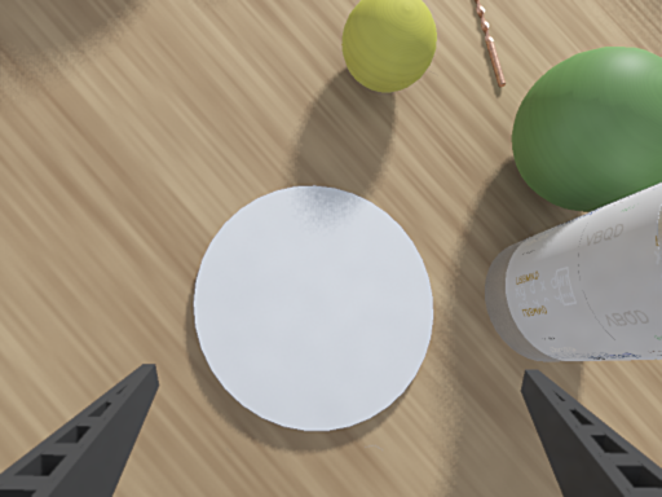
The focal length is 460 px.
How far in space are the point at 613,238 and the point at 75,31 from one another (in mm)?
208

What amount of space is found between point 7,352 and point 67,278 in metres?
0.03

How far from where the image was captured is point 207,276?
0.17 meters

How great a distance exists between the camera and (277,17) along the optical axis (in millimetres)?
206

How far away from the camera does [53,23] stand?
7.06 inches

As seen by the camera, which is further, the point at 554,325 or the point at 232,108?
the point at 232,108

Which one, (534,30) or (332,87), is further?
(534,30)

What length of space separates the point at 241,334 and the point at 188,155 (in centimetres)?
7.3

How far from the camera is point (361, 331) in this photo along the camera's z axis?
0.574ft

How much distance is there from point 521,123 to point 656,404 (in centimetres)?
14.0

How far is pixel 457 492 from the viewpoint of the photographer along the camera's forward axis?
173 mm

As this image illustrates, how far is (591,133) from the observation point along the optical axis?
0.16m

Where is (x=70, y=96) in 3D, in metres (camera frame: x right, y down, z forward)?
(-0.099, -0.058, 0.174)

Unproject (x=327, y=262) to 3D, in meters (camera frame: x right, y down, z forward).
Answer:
(-0.001, 0.005, 0.179)

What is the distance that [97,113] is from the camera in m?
0.17

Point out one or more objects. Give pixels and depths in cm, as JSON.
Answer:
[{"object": "coaster", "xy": [313, 308], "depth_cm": 17.3}, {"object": "ball", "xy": [389, 43], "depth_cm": 17.5}]

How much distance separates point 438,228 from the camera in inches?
7.86

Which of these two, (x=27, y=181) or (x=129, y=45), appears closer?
(x=27, y=181)
